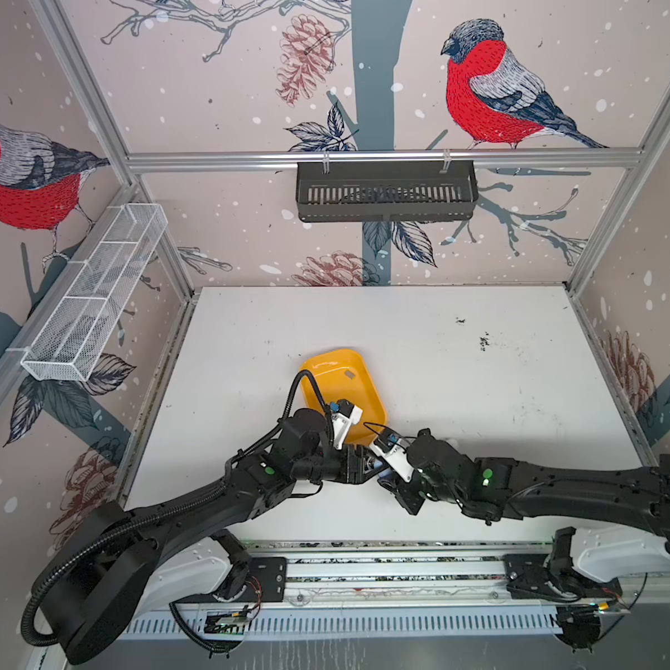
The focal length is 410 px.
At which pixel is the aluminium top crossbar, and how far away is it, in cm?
(116, 160), 92.6 cm
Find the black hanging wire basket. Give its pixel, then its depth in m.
(384, 191), 1.058 m
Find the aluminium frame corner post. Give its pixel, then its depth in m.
(76, 63), 0.777 m
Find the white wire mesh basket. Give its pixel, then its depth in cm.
(69, 336), 72.6 cm
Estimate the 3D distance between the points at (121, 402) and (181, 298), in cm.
40.2
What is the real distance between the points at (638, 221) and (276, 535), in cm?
110.8
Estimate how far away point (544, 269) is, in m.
1.228
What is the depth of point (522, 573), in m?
0.748
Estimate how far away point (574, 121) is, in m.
0.907
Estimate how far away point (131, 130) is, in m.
0.912
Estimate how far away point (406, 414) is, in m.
0.971
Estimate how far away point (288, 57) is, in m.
0.817
